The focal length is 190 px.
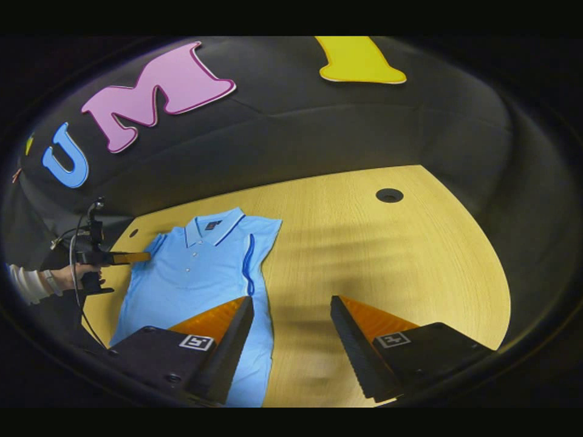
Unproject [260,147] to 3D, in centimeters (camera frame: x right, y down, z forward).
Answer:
(-7.1, -19.0, 39.4)

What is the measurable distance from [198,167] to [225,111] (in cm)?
20.1

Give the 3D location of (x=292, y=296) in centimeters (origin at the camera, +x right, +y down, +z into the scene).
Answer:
(0.2, 12.7, 24.3)

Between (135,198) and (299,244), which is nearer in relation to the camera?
(299,244)

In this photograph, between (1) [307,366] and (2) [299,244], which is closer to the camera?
(1) [307,366]

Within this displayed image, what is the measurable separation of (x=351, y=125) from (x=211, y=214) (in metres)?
0.42

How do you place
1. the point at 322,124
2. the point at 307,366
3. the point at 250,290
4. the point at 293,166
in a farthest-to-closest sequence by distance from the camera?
1. the point at 293,166
2. the point at 322,124
3. the point at 250,290
4. the point at 307,366

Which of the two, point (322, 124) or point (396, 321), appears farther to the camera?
point (322, 124)

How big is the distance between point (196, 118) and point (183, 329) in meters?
0.41

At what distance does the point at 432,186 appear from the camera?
34.3 centimetres

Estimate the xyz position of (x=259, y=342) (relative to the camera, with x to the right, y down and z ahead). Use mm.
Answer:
(-44, 190, 192)

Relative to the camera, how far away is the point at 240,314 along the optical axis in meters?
0.10

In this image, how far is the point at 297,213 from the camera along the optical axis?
38.1cm

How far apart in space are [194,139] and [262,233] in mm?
299

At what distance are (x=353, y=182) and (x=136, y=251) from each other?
2.296 feet

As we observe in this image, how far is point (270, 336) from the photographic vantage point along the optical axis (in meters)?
0.20

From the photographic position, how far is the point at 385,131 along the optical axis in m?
0.34

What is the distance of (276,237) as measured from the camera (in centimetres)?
34.2

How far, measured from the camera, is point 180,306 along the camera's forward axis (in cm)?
25.4

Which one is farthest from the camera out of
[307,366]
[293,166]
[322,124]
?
[293,166]

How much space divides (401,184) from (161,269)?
2.027 ft

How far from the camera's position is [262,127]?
1.128 ft

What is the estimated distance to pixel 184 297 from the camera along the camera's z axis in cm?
27.0
